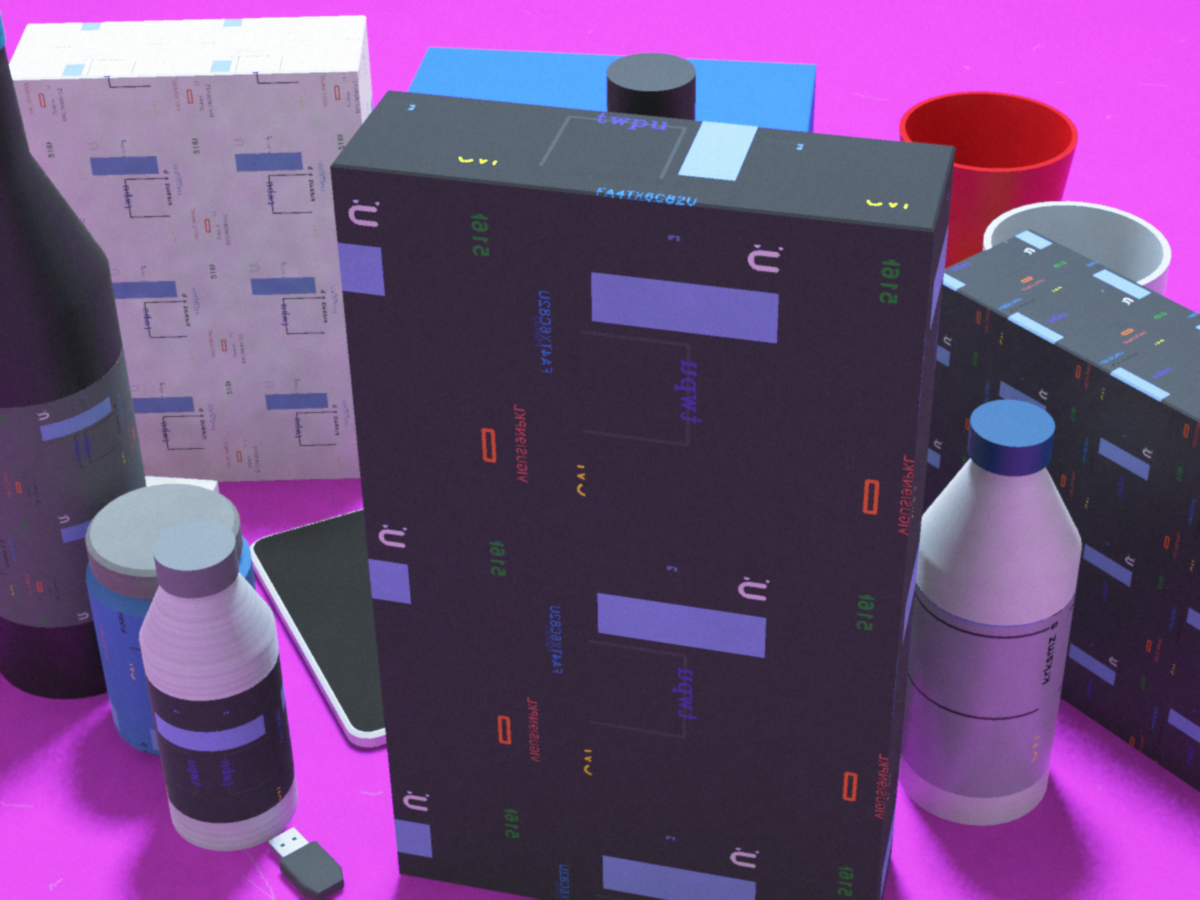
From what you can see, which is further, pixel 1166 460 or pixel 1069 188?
pixel 1069 188

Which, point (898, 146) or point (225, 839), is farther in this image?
point (225, 839)

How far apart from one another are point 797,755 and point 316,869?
20.2 cm

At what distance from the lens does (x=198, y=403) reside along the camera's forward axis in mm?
1012

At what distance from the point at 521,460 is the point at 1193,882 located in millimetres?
323

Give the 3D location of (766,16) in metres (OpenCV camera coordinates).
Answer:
(0.115, -0.300, 1.480)

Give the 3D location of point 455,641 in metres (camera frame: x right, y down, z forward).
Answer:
(-0.051, 0.067, 0.749)

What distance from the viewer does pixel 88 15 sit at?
1498mm

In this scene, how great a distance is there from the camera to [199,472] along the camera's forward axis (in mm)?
1035

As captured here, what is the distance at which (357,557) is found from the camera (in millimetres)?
977

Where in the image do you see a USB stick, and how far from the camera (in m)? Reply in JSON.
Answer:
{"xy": [307, 865], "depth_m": 0.822}

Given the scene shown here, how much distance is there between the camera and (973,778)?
830 mm

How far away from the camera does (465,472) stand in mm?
705

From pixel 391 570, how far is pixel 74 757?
0.730 ft

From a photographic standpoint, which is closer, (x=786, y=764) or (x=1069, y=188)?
(x=786, y=764)

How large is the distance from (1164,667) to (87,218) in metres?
0.501

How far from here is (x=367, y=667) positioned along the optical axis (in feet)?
2.999

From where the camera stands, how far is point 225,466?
1.034 meters
